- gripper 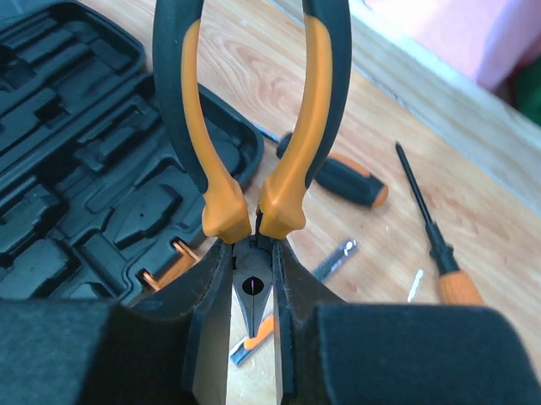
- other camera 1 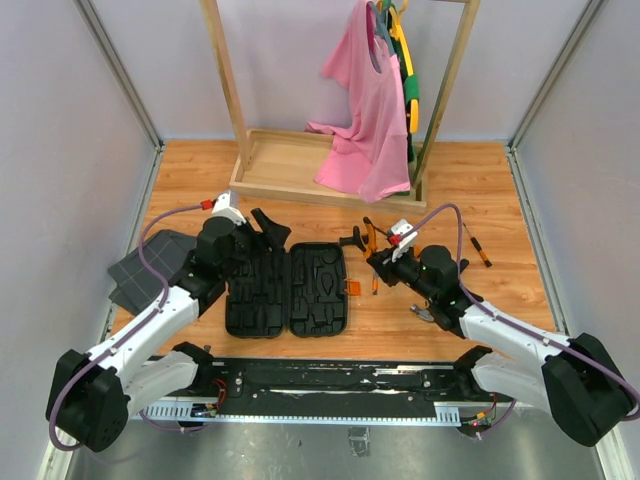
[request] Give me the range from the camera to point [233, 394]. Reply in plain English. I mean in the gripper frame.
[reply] Close to 79 mm.
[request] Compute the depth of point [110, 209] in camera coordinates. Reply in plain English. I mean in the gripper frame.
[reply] Point [110, 209] sits about 266 mm away.
